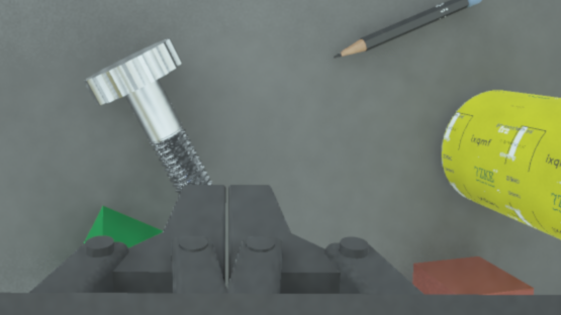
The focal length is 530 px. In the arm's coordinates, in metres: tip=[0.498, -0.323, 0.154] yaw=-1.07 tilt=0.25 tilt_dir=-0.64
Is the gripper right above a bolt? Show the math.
Bolt: pixel (153, 108)
Where the gripper would land: (160, 123)
Offset right in the picture ≈ -0.004 m
Offset up in the picture ≈ 0.008 m
Picture right, in the arm's axes = (cos(yaw), sin(yaw)) = (cos(-1.07), sin(-1.07)) = (0.480, -0.877)
Picture up, in the arm's axes = (-sin(yaw), cos(yaw)) = (0.877, 0.480)
Move = offset right × picture right + offset up × picture up = -0.004 × (0.480, -0.877) + 0.008 × (0.877, 0.480) = (0.005, 0.007) m
New position = tip + move = (0.498, -0.323) + (0.005, 0.007) = (0.503, -0.316) m
Distance to move = √(0.005² + 0.007²) = 0.009 m
Lined up (within 0.02 m)? 0.009 < 0.02, so yes
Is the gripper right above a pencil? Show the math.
Pencil: pixel (413, 23)
Where the gripper would land: (160, 123)
Offset right in the picture ≈ 0.153 m
Offset up in the picture ≈ 0.051 m
Picture right, in the arm's axes = (cos(yaw), sin(yaw)) = (cos(-1.07), sin(-1.07)) = (0.480, -0.877)
Picture up, in the arm's axes = (-sin(yaw), cos(yaw)) = (0.877, 0.480)
Move = offset right × picture right + offset up × picture up = 0.153 × (0.480, -0.877) + 0.051 × (0.877, 0.480) = (0.118, -0.110) m
New position = tip + move = (0.498, -0.323) + (0.118, -0.110) = (0.616, -0.433) m
Distance to move = √(0.118² + (-0.110)²) = 0.161 m
Lined up (within 0.02 m)? 0.161 ≥ 0.02, so no
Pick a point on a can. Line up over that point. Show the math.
Can: pixel (560, 169)
Where the gripper would land: (160, 123)
Offset right in the picture ≈ 0.181 m
Offset up in the picture ≈ -0.019 m
Picture right, in the arm's axes = (cos(yaw), sin(yaw)) = (cos(-1.07), sin(-1.07)) = (0.480, -0.877)
Picture up, in the arm's axes = (-sin(yaw), cos(yaw)) = (0.877, 0.480)
Move = offset right × picture right + offset up × picture up = 0.181 × (0.480, -0.877) + (-0.019) × (0.877, 0.480) = (0.070, -0.168) m
New position = tip + move = (0.498, -0.323) + (0.070, -0.168) = (0.568, -0.491) m
Distance to move = √(0.070² + (-0.168)²) = 0.182 m
Already lined up (within 0.02 m)? 0.182 ≥ 0.02, so no
